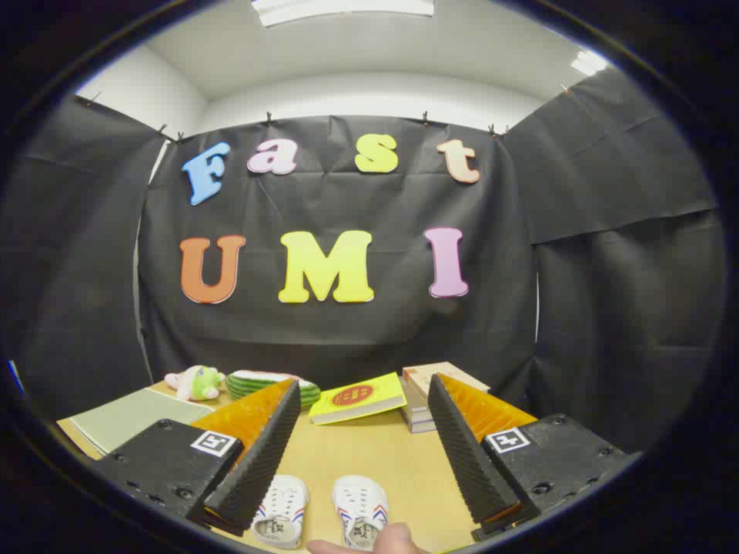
- Is the counter at (367, 454) nearer to the camera than the spot at (442, 189), or the other way round?
- the counter at (367, 454)
- distance from camera to the spot at (489, 370) (inches)? No need to be exact. Spell it out.
- thirty-four inches
- Compute the depth of the spot at (193, 315) in camera coordinates. [inches] No need to be exact. Spell it out.
- thirty-two inches
